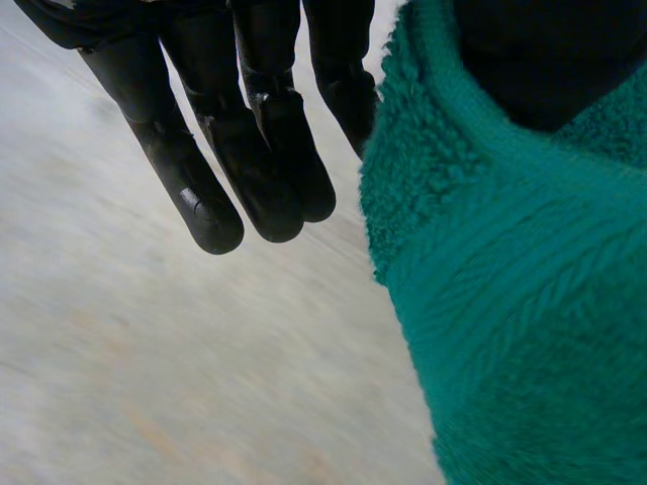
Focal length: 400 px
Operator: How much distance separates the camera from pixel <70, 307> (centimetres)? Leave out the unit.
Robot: 57.3
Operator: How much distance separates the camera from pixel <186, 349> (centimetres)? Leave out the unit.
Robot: 53.9
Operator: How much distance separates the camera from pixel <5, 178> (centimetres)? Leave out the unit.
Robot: 66.3
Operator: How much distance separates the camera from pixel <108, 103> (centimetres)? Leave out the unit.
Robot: 70.7
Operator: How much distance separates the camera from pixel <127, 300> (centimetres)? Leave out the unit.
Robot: 57.0
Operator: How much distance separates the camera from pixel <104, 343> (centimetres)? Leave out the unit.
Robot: 55.1
